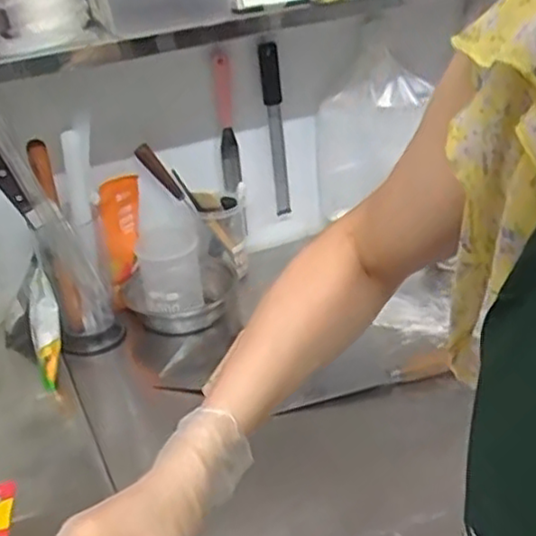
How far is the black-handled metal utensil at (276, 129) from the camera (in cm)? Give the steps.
Endpoints: (267, 41), (285, 216)
Real span ≈ 30.5 cm
Span in the image = sqrt((285 - 267)^2 + (216 - 41)^2) = 176 px
Focal length ≈ 710 px
Distance = focal length * real span / span in the image = 710 * 30.5 / 176 = 123.0 cm
